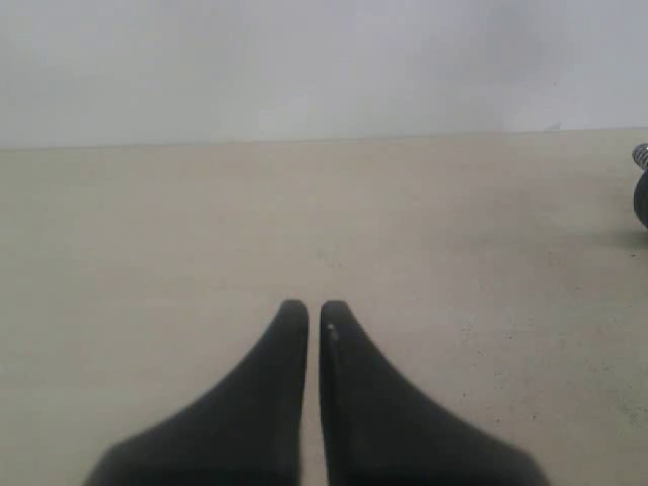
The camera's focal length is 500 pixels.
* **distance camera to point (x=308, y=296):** 39.0 cm
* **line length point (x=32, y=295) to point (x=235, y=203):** 20.2 cm
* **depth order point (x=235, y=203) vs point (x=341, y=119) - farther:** Point (x=341, y=119)
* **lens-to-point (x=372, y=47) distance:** 61.1 cm
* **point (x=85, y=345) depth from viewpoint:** 35.1 cm
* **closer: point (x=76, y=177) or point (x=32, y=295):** Point (x=32, y=295)
